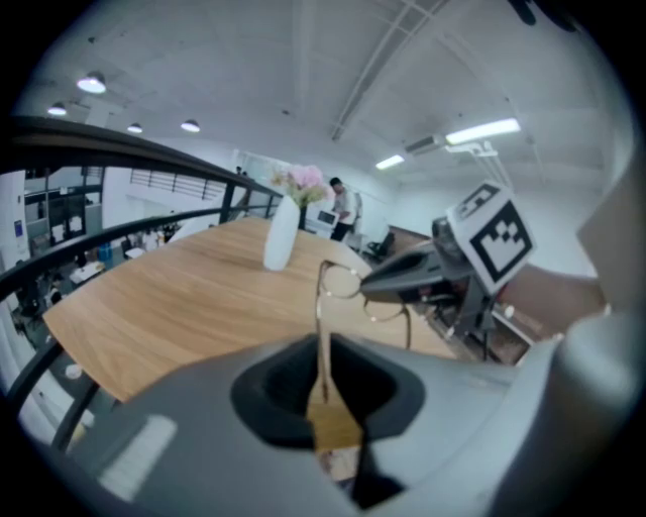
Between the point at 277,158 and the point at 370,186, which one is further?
the point at 370,186

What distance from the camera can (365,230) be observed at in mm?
5590

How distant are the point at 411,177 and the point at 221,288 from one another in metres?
5.92

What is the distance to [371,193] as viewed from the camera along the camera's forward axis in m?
5.16

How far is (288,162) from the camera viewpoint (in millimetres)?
4338

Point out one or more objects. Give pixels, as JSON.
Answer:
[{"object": "glasses", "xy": [343, 284]}]

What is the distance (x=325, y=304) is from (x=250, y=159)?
19.339ft

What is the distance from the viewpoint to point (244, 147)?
3.83 metres

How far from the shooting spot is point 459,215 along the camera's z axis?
115 mm

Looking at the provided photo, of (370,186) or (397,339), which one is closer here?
(397,339)

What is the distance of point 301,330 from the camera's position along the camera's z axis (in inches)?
9.48

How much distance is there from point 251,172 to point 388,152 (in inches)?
176.77

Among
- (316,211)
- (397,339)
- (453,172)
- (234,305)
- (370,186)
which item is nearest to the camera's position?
(234,305)

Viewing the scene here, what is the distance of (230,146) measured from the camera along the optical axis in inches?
144.91

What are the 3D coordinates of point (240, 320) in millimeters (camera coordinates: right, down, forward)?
(-131, 99, 212)

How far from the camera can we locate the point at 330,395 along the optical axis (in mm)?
150

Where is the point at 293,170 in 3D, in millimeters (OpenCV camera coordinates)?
(-72, -206, 324)

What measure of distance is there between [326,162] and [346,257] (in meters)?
4.90
